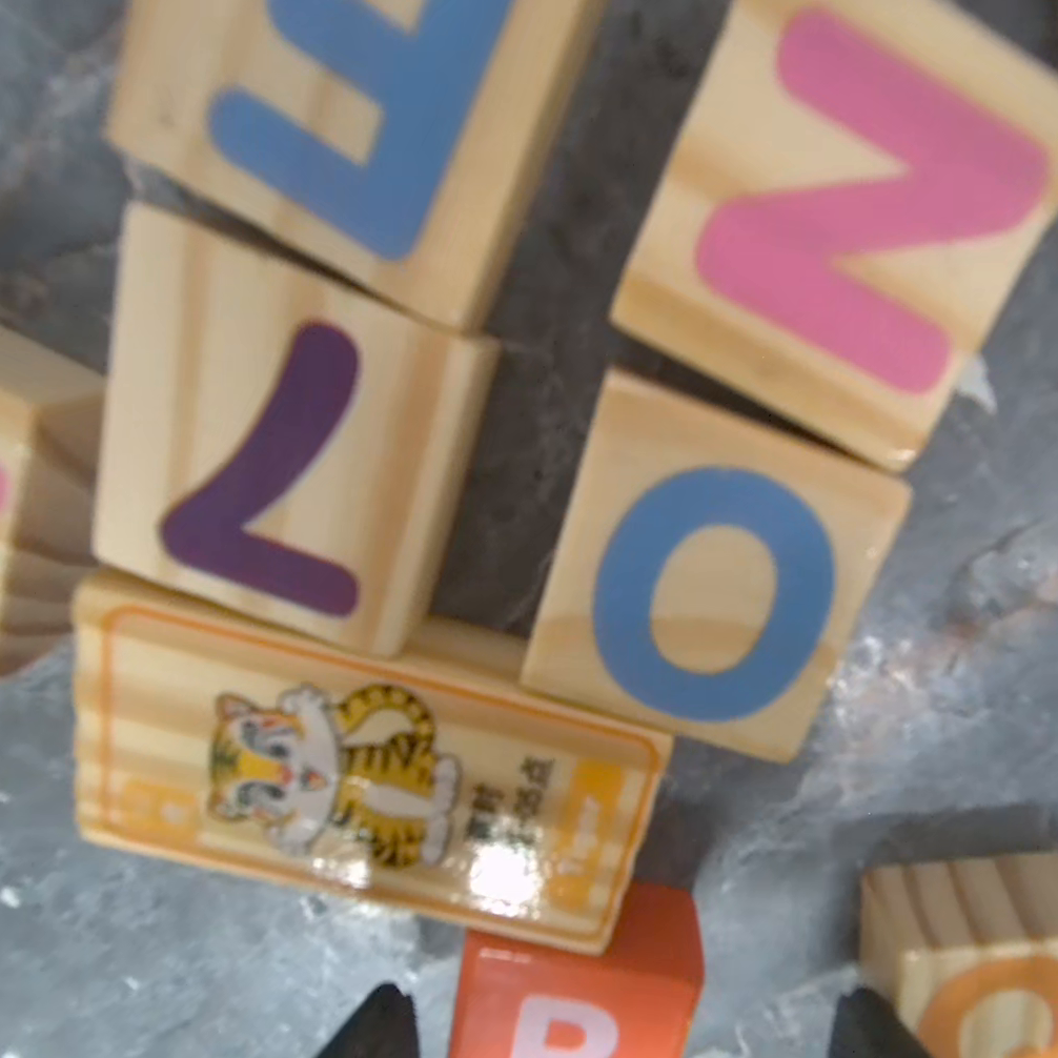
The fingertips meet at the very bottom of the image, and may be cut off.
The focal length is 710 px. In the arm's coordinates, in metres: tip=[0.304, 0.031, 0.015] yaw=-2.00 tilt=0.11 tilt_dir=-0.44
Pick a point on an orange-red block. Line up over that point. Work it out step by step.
Orange-red block: pixel (569, 1028)
Going straight down, the gripper lands at: (639, 1017)
Error right in the image: about -0.009 m
Error up in the image: about 0.006 m
Image right, in the arm's axes = (cos(yaw), sin(yaw)) = (cos(-2.00), sin(-2.00)) = (-0.416, -0.909)
Image up, in the arm's axes = (-sin(yaw), cos(yaw)) = (0.909, -0.416)
Move = error right * image right + error up * image up = -0.009 * (-0.416, -0.909) + 0.006 * (0.909, -0.416) = (0.009, 0.006) m
Goal = tip + move = (0.304, 0.031) + (0.009, 0.006) = (0.313, 0.037) m
Length of the move = sqrt(0.009^2 + 0.006^2) = 0.011 m
Already lined up (within 0.02 m)? 0.011 < 0.02, so yes
